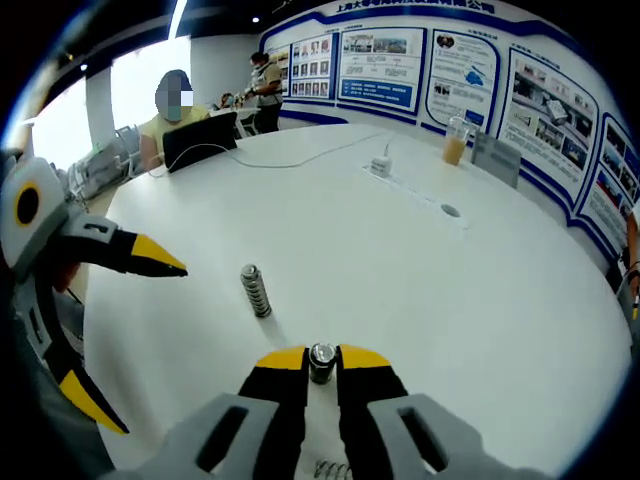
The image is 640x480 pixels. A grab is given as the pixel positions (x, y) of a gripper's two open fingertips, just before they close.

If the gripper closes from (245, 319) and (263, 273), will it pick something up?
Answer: Yes

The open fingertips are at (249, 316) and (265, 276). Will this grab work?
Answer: Yes

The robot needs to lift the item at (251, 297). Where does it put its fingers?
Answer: [[236, 302], [278, 288]]

